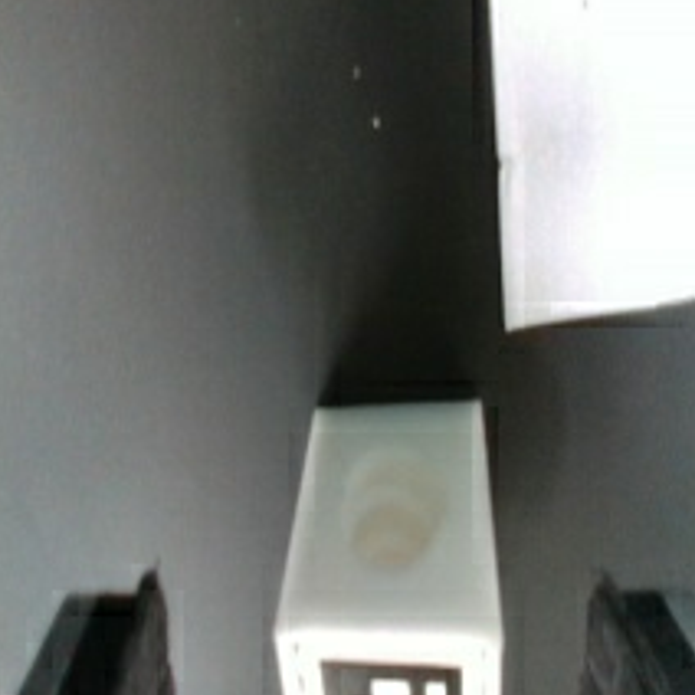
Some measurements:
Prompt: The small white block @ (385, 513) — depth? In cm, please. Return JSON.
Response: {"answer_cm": 7.5}

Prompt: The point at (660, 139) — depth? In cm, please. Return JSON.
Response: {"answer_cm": 7.7}

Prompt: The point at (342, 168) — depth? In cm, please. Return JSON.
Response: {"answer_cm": 8.6}

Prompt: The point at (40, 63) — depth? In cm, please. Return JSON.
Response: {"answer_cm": 8.8}

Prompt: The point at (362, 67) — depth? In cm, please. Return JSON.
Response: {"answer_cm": 8.1}

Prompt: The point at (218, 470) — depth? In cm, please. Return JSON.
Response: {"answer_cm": 10.9}

